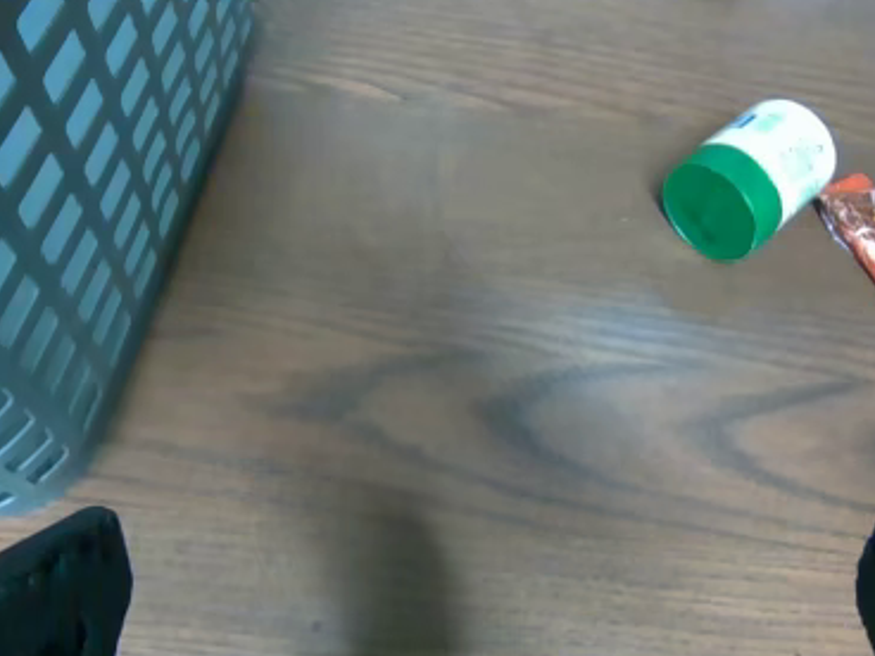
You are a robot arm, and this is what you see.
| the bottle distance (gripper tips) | 15 inches |
